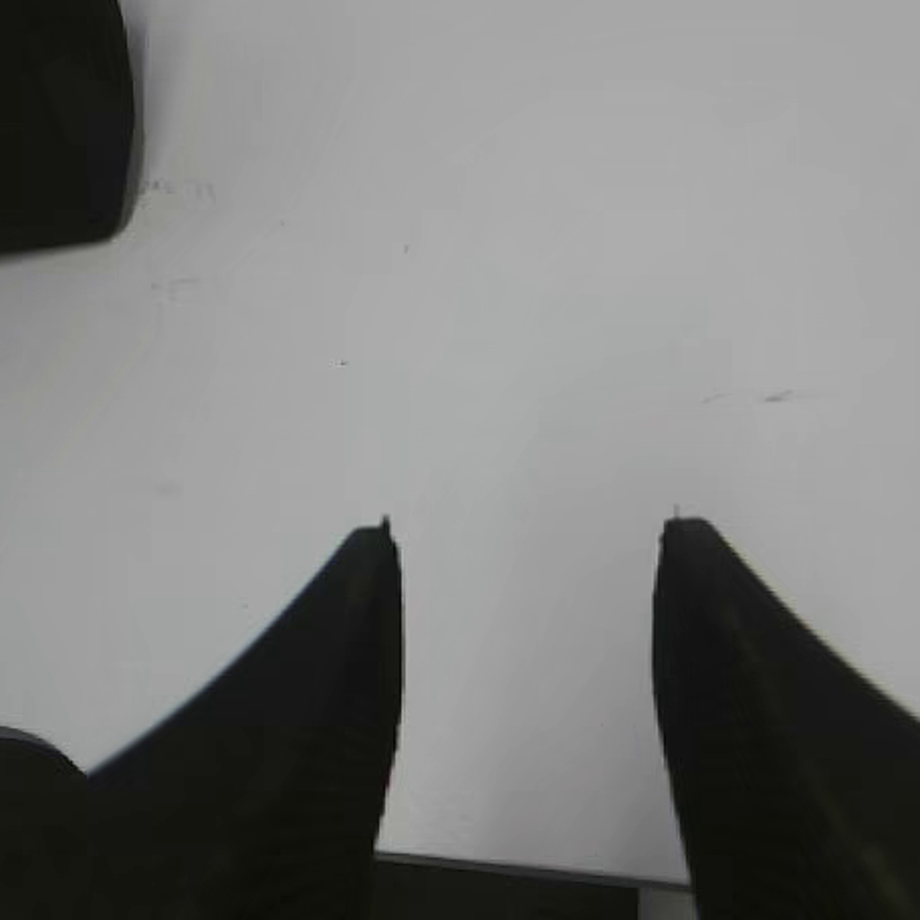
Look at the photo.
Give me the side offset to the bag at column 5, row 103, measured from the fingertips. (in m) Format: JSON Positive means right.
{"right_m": -0.188}

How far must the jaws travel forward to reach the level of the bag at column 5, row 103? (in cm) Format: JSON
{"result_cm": 28.3}

